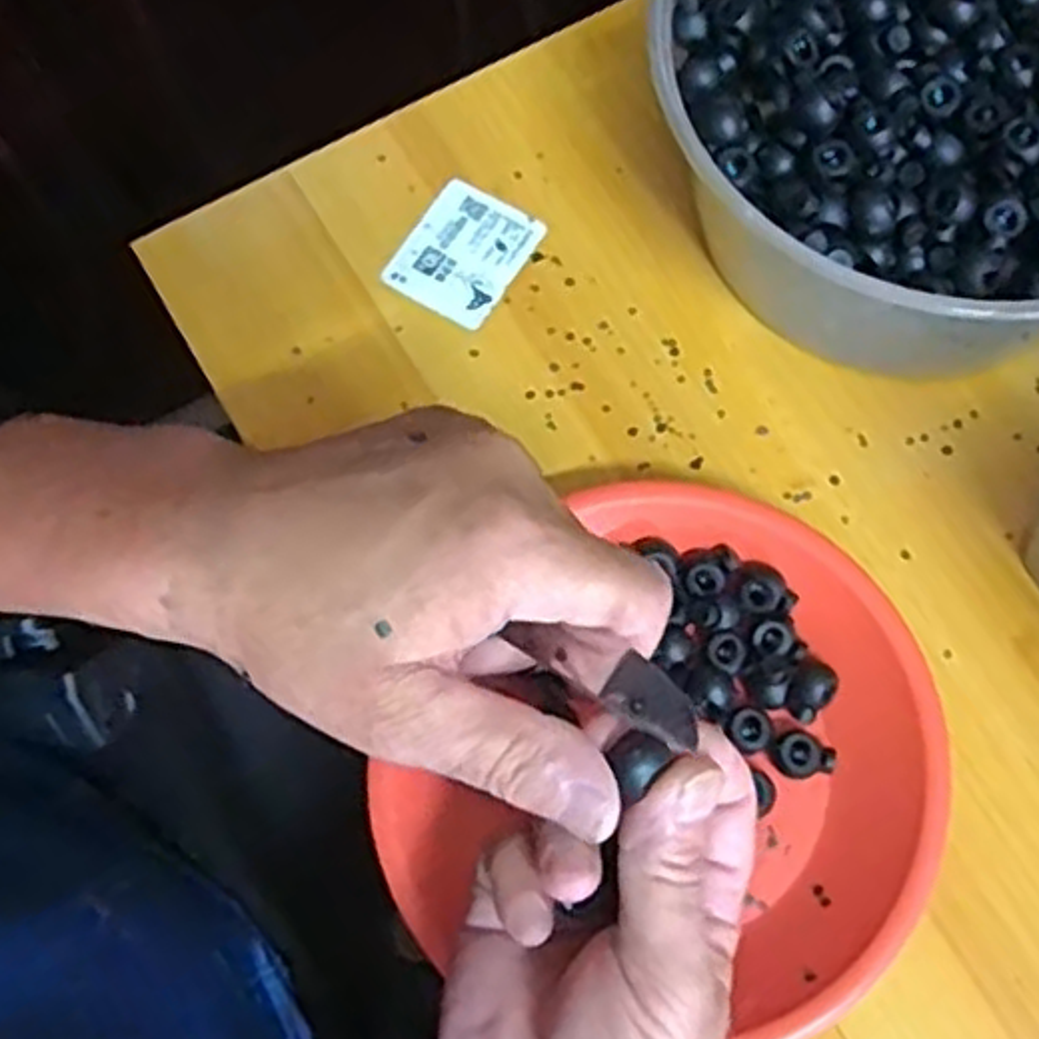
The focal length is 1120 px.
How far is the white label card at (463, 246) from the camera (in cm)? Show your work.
Edges: (501, 200), (425, 310)
Physical size ≈ 5.8 cm
Size in pixels = √((501 - 425)² + (310 - 200)²) = 134 px
Distance from the camera = focal length × physical size / size in pixels = 1120 × 5.8 / 134 = 48.5 cm
